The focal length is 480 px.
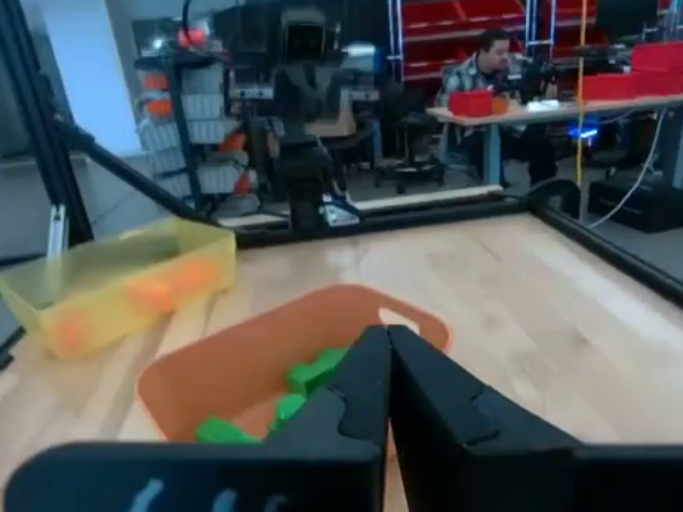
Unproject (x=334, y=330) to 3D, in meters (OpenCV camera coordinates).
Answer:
(-0.007, 0.067, 0.426)

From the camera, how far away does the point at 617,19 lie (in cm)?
366.7

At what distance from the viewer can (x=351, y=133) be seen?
278.8 centimetres

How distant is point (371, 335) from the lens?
9.8 centimetres

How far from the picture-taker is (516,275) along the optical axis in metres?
0.577

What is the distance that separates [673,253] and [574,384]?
8.404ft

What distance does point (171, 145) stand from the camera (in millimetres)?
2822

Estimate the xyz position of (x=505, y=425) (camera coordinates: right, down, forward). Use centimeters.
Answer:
(2.1, 2.2, 6.1)

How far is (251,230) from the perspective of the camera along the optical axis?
0.800 m

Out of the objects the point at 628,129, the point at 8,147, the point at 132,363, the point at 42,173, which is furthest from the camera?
the point at 8,147

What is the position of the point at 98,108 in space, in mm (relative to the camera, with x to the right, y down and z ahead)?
(-2375, -1440, 4633)

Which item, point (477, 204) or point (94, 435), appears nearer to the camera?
point (94, 435)

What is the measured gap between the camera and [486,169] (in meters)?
2.823

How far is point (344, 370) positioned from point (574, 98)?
3049 mm

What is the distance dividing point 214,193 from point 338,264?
95.09 inches

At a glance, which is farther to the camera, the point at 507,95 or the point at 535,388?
the point at 507,95

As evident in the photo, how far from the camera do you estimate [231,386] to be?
39.0cm

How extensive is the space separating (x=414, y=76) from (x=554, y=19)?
1.252 m

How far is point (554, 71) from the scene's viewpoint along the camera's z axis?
274.9 cm

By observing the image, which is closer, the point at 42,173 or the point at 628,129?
the point at 42,173

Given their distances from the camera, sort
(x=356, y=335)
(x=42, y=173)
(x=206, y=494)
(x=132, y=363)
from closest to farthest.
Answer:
(x=206, y=494) → (x=356, y=335) → (x=132, y=363) → (x=42, y=173)

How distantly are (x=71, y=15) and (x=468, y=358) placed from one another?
5274 mm

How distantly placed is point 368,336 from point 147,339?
0.489 meters
